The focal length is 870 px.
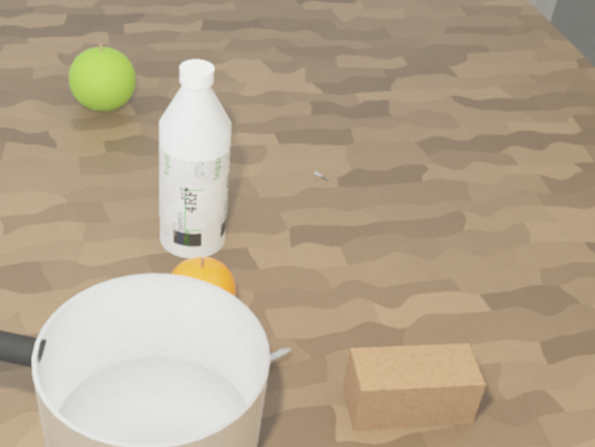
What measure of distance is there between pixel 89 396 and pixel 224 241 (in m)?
0.233

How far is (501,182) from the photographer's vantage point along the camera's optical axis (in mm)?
1011

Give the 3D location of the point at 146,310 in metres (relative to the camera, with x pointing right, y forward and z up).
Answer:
(-0.124, 0.712, -0.072)

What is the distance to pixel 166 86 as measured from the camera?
1.110 metres

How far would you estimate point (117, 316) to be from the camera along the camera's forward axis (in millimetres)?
705

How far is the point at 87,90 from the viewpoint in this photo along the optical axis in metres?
1.006

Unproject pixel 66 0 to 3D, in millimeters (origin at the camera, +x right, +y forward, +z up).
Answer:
(-342, 1279, 330)

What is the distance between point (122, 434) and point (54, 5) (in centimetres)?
79.0

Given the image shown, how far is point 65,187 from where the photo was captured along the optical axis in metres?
0.925

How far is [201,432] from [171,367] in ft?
0.242

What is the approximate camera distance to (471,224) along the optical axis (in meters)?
0.943

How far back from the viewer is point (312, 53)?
1.219 meters

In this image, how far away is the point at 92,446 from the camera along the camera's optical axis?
0.569 meters

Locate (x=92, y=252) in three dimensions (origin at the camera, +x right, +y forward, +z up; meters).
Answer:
(-0.201, 0.848, -0.029)

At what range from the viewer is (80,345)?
0.692 meters

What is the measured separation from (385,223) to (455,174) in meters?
0.138

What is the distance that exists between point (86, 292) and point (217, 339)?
116mm
